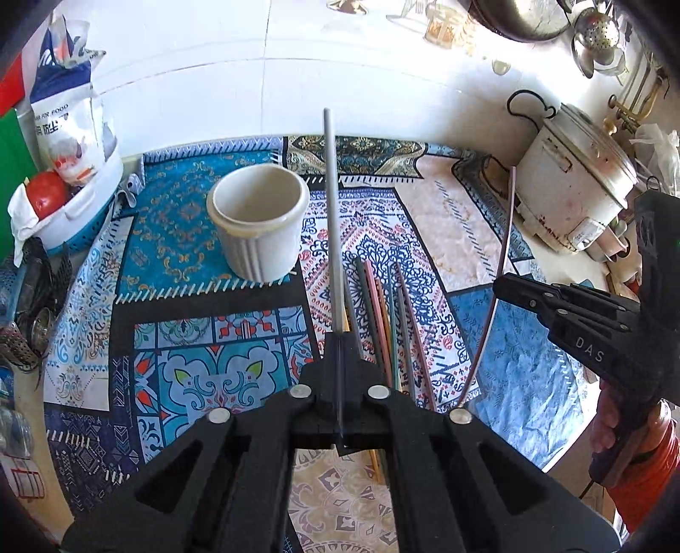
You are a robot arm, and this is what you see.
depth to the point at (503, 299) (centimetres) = 17.6
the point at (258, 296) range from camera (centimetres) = 26.6
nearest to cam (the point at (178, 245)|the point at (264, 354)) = point at (264, 354)
